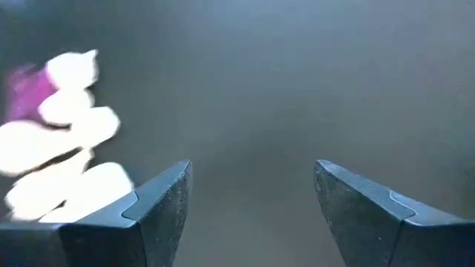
What's the depth of the whitish garlic bulb near column 71, row 69 in this frame (centimetres)? Digits only.

23.6

Find the gripper displacement, left-right and up-down in the camera view, that aligns it with the whitish garlic bulb near column 71, row 69. Report lengths in centimetres. Digits only. Positive means right and down.

(-17.5, -3.3)

